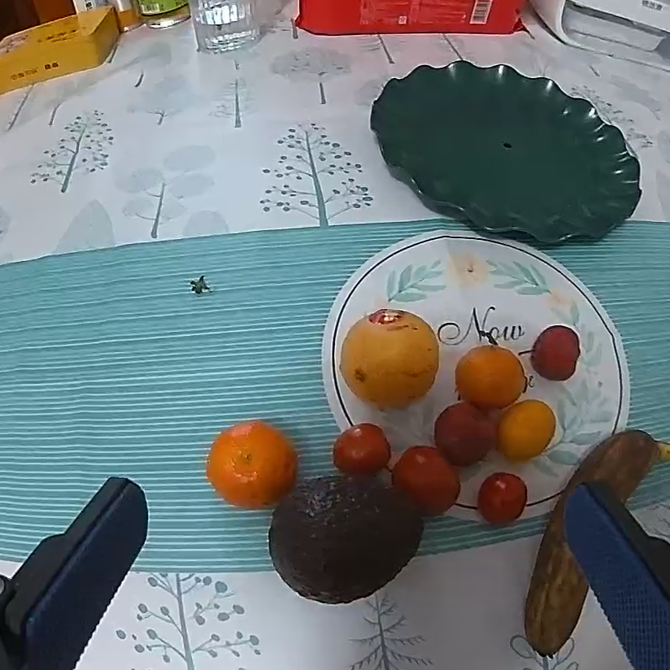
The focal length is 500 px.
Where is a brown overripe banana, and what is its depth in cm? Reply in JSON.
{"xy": [621, 460], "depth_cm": 24.1}
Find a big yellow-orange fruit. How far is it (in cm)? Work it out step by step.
Position in the image: (391, 350)
Opposite edges: (346, 336), (434, 380)
Apparent size = sqrt((434 - 346)^2 + (380 - 336)^2) = 98 px
Real size: about 5.1 cm
Distance from the camera = focal length * real size / apparent size = 500 * 5.1 / 98 = 26.0 cm
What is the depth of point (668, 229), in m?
0.376
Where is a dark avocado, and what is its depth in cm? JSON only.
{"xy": [341, 537], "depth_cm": 19.7}
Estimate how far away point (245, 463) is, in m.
0.234
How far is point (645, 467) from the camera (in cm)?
24.3
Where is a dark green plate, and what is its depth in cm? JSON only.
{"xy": [495, 149], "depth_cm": 40.1}
